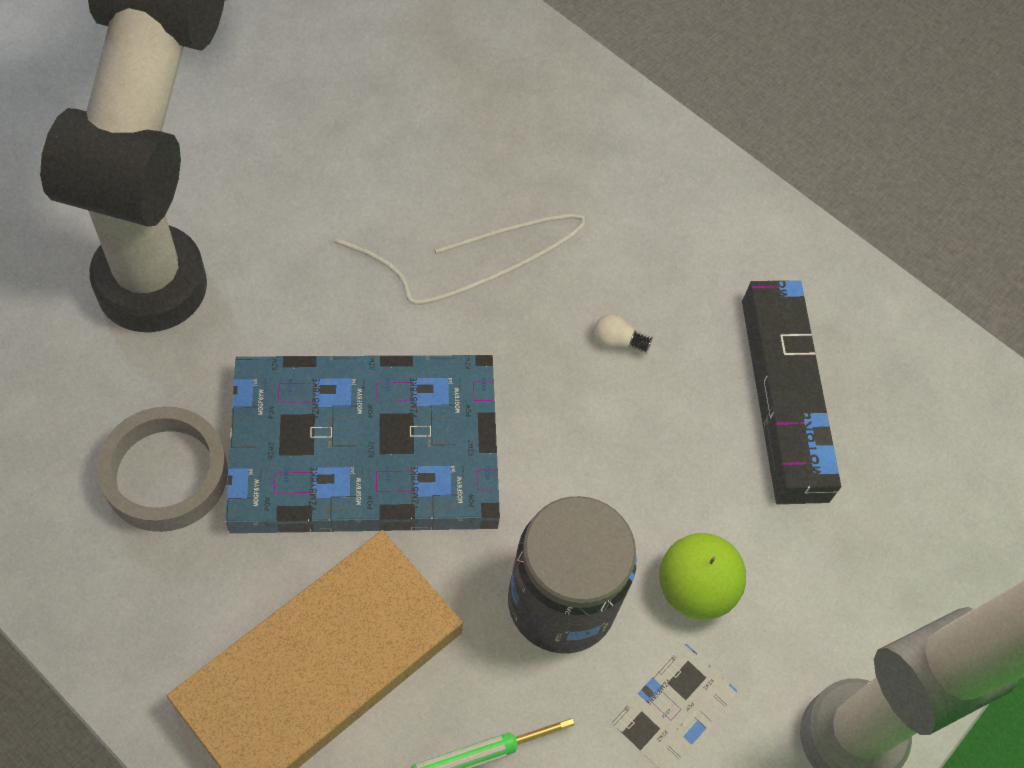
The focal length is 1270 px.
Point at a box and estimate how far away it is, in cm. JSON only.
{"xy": [317, 661], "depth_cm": 92.2}
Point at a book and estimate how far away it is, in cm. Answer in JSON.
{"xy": [362, 444], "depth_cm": 100.9}
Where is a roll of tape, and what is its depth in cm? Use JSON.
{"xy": [146, 428], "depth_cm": 101.5}
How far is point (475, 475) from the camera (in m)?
1.00
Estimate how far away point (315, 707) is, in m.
0.91
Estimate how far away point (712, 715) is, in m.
0.95
